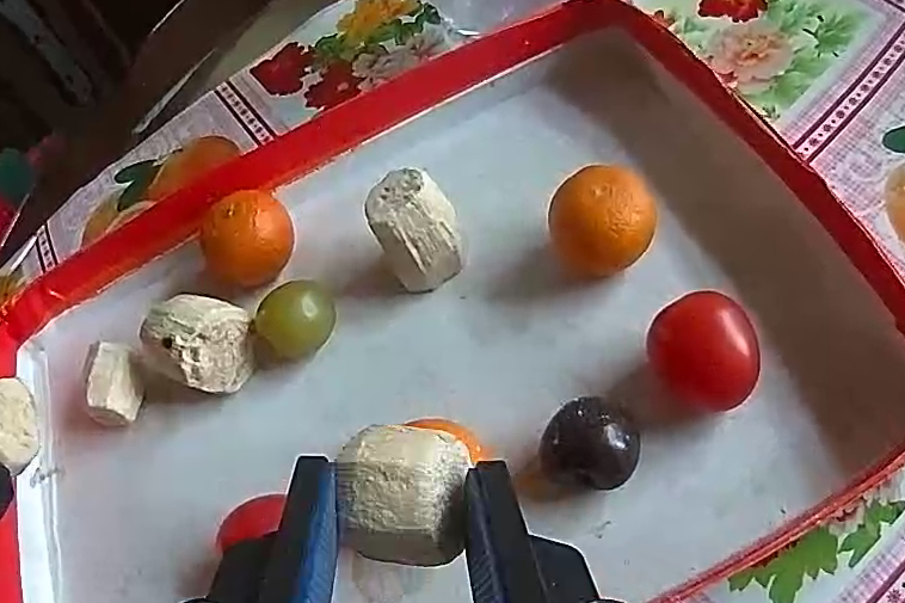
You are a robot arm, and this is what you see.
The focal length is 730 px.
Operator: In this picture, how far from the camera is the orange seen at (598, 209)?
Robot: Approx. 215 mm
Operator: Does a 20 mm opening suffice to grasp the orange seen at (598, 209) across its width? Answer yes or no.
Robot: No
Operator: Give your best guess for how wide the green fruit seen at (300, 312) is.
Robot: Approx. 27 mm
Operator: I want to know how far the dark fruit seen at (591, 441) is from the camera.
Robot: Approx. 187 mm
